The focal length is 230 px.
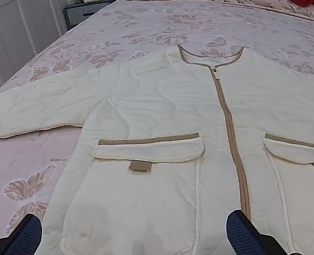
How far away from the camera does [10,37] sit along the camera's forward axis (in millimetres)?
1163

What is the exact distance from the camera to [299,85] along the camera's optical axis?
45.4cm

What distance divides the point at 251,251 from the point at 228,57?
1.892 feet

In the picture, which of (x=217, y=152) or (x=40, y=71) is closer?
(x=217, y=152)

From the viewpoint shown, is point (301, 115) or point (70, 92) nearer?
point (301, 115)

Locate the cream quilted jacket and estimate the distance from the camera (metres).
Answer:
[169,143], 0.336 metres

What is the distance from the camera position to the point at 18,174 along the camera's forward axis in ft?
1.060

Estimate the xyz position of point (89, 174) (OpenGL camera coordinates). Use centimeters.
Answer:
(-9.0, -6.3, -29.1)

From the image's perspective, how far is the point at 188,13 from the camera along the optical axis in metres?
1.002

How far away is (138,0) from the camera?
1.330 meters

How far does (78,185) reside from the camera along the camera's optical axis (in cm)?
27.8

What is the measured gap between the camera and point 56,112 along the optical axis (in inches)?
16.47

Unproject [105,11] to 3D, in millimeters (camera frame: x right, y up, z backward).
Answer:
(-277, 680, -1171)

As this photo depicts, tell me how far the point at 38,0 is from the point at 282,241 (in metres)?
1.889

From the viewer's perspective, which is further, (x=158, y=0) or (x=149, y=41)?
(x=158, y=0)

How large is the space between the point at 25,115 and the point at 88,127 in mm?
168

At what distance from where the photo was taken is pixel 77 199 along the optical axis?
26.0cm

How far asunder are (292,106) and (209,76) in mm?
196
